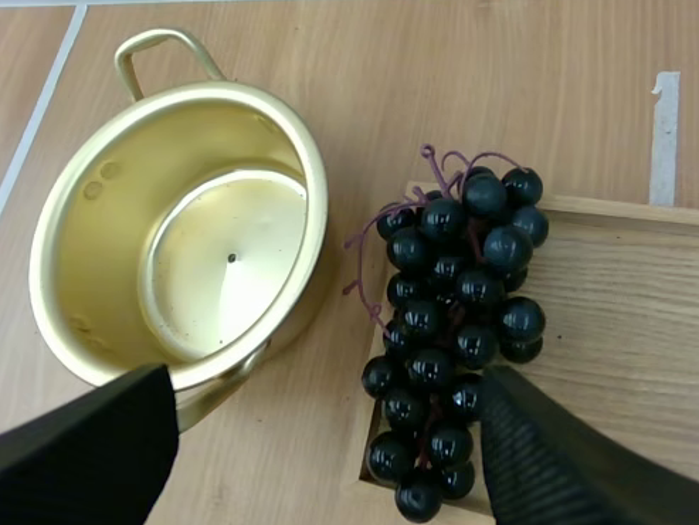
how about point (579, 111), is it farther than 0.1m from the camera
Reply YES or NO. YES
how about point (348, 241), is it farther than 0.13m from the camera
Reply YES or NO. YES
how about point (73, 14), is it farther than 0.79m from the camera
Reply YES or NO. NO
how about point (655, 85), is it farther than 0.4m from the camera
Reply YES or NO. NO
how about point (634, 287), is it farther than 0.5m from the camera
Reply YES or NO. NO
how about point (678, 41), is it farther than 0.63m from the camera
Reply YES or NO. NO
